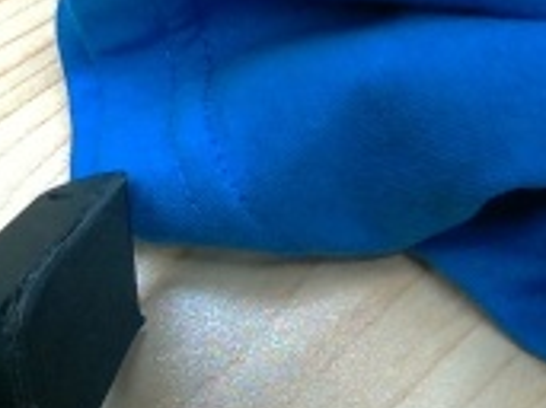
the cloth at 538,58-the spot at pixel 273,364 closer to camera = The cloth at 538,58
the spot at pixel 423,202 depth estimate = 8.1 centimetres
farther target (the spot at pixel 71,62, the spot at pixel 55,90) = The spot at pixel 55,90
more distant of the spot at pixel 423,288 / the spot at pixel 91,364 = The spot at pixel 423,288
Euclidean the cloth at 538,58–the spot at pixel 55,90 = 8.5 centimetres
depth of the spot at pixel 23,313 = 6.4 centimetres
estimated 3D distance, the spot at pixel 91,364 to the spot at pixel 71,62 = 4.6 centimetres
